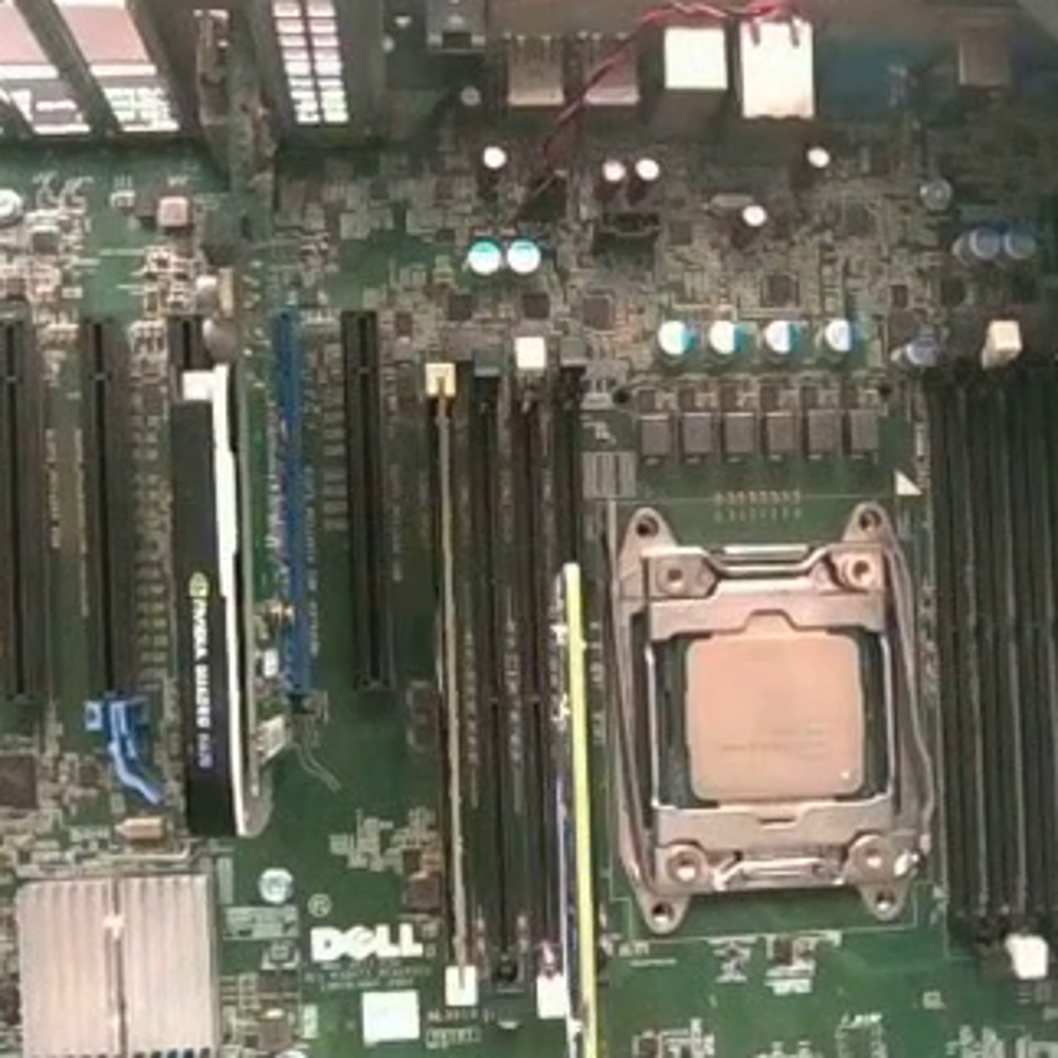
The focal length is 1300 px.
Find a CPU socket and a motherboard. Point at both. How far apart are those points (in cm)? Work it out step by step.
CPU socket: pixel (768, 745), depth ≈ 31.3 cm
Motherboard: pixel (470, 630), depth ≈ 31.3 cm
Offset in the image plane ≈ 7.7 cm
Depth offset = 31.3 - 31.3 = 0.0 cm
Straight-line distance = √(offset in the image plane² + depth offset²) = √(7.7² + 0.0²) = 7.7 cm
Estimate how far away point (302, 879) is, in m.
0.312
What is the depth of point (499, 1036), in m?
0.314
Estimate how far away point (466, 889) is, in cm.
31.1
